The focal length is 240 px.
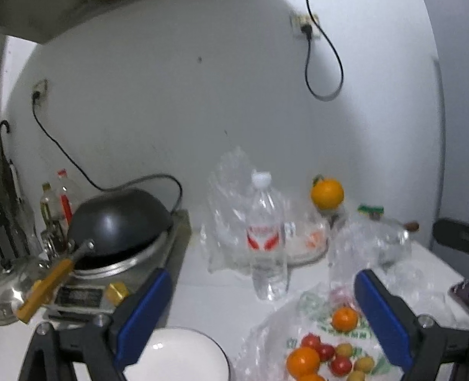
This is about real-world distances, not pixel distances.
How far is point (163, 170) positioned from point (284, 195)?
0.402 meters

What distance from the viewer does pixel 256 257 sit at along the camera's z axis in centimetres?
38.0

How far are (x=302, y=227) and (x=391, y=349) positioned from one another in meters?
0.449

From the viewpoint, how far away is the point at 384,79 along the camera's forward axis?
619mm

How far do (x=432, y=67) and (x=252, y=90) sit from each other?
2.452 feet

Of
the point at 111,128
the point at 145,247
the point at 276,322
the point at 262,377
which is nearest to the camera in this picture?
the point at 262,377

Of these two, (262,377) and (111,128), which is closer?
(262,377)

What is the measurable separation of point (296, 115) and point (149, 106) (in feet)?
1.482

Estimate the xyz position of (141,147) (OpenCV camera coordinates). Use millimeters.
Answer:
(-296, -140, 698)

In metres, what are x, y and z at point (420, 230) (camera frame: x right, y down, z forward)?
(0.766, 0.153, 0.741)

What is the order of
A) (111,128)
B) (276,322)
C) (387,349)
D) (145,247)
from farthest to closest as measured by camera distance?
1. (111,128)
2. (145,247)
3. (276,322)
4. (387,349)

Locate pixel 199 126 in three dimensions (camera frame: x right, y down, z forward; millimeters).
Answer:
(-106, -190, 682)

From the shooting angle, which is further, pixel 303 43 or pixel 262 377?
pixel 303 43

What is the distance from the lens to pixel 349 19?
1.878 ft

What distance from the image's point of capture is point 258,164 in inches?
27.74

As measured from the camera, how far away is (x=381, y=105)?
2.107ft

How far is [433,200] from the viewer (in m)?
0.711

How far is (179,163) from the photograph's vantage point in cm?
71.0

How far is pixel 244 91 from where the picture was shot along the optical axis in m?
0.654

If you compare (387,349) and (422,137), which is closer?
(387,349)

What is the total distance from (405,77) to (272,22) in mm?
508

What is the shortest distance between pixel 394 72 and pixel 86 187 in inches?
45.79

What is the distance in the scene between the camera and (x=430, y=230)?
74.0 cm
